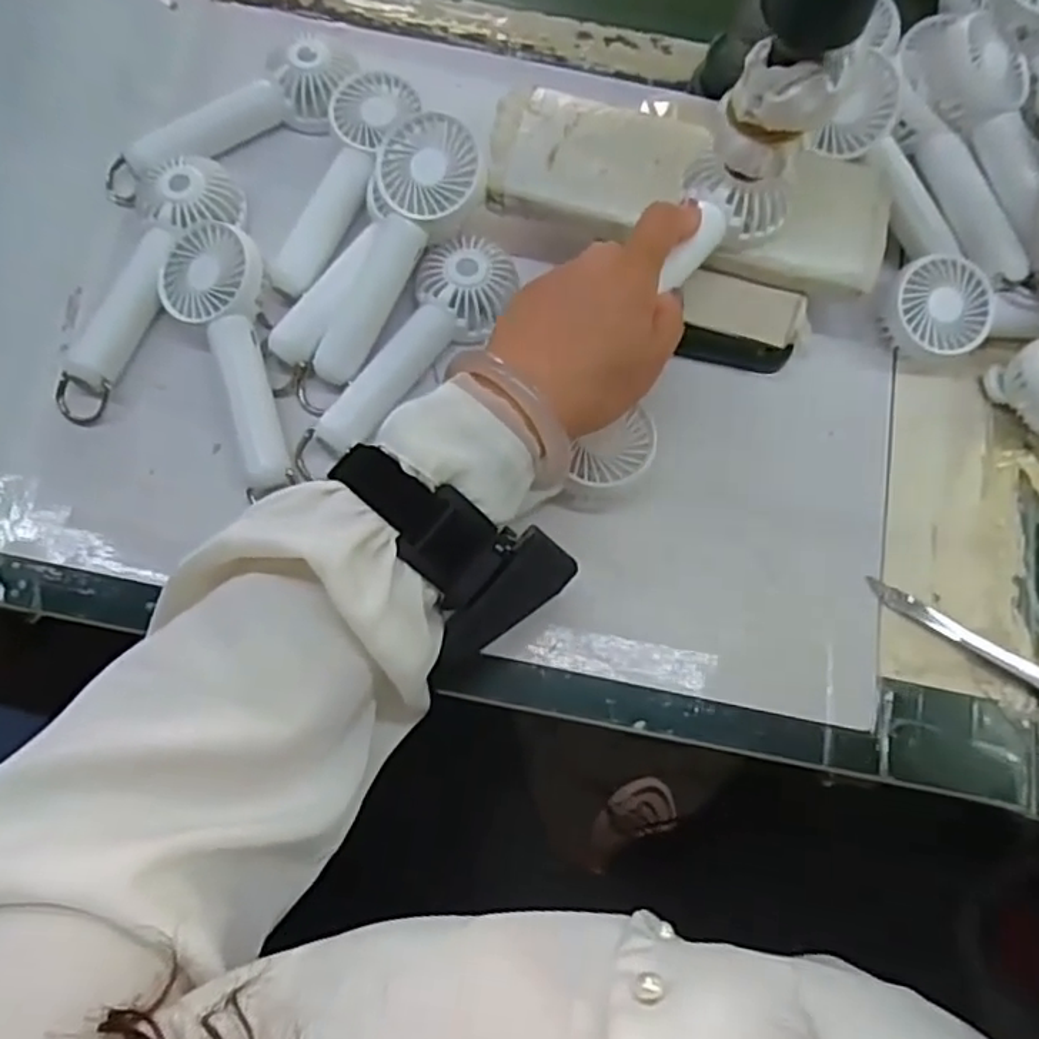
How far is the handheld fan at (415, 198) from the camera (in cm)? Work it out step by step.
Endpoints: (434, 111), (347, 383)
Physical size ≈ 15.5 cm
Size in the image = √((434 - 347)² + (383 - 111)²) = 286 px
Focal length ≈ 800 px
Distance = focal length × physical size / size in the image = 800 × 15.5 / 286 = 43.4 cm
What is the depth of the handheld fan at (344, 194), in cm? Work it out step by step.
Endpoints: (399, 77), (274, 288)
Physical size ≈ 14.3 cm
Size in the image = √((399 - 274)² + (288 - 77)²) = 245 px
Distance = focal length × physical size / size in the image = 800 × 14.3 / 245 = 46.7 cm
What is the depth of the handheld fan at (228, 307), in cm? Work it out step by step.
Endpoints: (209, 220), (249, 497)
Physical size ≈ 14.9 cm
Size in the image = √((249 - 209)² + (497 - 220)²) = 280 px
Distance = focal length × physical size / size in the image = 800 × 14.9 / 280 = 42.6 cm
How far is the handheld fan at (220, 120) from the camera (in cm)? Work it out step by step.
Endpoints: (120, 205), (353, 58)
Physical size ≈ 16.4 cm
Size in the image = √((353 - 120)² + (205 - 58)²) = 275 px
Distance = focal length × physical size / size in the image = 800 × 16.4 / 275 = 47.7 cm
